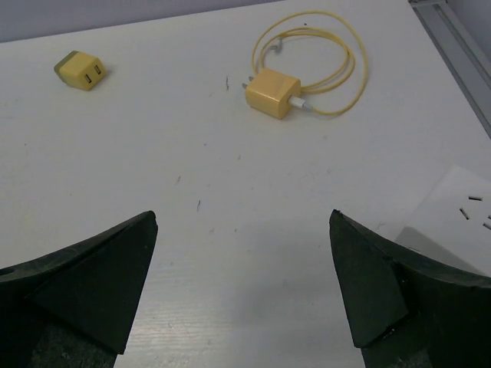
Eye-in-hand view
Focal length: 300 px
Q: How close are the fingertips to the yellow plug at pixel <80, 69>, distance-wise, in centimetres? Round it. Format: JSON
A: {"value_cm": 34}
